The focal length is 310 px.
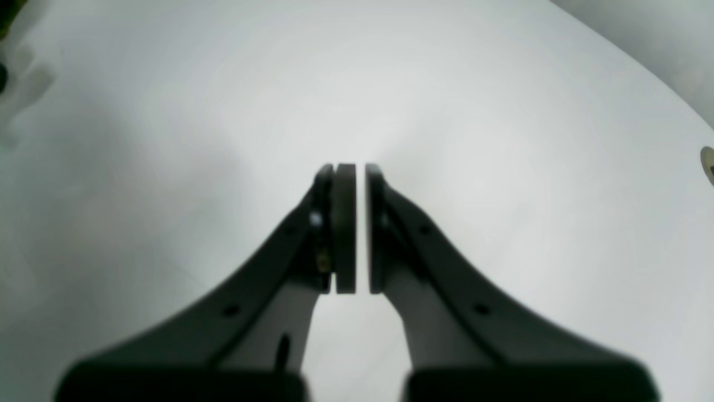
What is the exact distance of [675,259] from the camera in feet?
1.083

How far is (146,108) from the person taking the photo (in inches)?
10.89

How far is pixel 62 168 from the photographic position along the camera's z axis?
0.808 feet

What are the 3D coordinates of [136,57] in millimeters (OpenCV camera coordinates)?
(-214, -139, 293)

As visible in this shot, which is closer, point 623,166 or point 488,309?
point 488,309

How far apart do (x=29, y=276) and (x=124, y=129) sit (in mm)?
131

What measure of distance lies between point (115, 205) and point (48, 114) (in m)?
0.106

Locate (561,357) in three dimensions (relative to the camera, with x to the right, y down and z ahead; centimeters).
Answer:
(3.2, 2.4, 4.8)

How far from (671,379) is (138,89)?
569 mm

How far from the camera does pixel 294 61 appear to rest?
1.068ft

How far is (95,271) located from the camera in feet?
0.742

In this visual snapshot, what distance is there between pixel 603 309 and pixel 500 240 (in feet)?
0.392

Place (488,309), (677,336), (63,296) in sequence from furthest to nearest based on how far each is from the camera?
(677,336)
(63,296)
(488,309)

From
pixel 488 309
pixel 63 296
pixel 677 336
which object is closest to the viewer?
pixel 488 309

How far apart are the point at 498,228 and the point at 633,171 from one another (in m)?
0.206

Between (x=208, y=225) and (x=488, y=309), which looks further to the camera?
(x=208, y=225)

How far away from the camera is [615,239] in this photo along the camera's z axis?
325 millimetres

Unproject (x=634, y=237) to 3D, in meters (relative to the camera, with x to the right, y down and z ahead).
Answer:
(0.302, 0.039, 0.330)

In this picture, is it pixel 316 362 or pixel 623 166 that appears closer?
pixel 316 362

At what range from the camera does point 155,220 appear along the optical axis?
24.6cm

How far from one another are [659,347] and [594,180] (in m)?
0.176

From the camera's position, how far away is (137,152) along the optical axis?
26.2 centimetres

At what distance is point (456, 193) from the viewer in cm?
31.0
